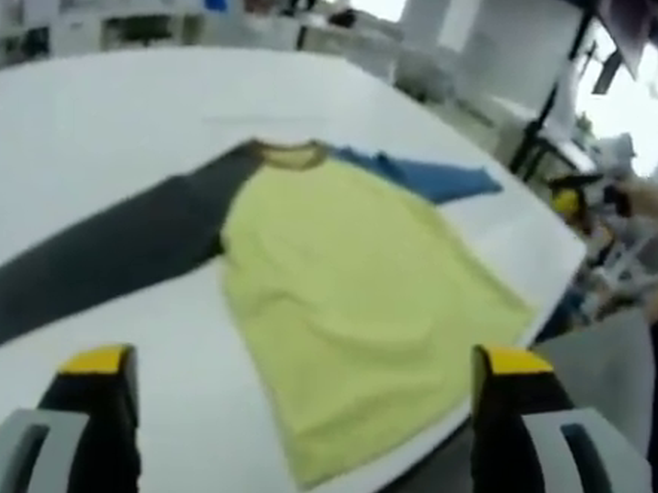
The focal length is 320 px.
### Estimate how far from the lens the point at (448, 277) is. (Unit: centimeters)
It's roughly 39.3 centimeters from the lens.

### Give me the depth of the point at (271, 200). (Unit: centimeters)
The depth is 39.5 centimeters.

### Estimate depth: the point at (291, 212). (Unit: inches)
Somewhere near 15.3 inches.

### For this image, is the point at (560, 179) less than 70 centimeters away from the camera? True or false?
True.

